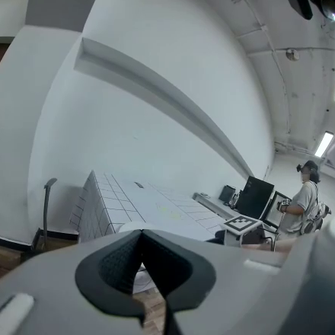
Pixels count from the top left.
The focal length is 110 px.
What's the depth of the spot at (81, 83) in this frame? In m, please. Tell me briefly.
Roughly 0.44 meters.
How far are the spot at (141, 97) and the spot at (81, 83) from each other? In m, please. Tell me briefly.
It comes to 0.37 meters.
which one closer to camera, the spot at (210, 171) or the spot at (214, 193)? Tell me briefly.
The spot at (210, 171) is closest.
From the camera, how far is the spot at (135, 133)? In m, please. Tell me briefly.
0.70 meters or so.
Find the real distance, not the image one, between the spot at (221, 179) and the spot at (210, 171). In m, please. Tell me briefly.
My estimate is 0.33 meters.
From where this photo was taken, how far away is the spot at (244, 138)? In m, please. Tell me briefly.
It's roughly 1.42 meters from the lens.
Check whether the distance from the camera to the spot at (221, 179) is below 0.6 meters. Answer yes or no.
No
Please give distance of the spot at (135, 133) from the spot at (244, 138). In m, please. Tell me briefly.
I'd say 1.42 meters.
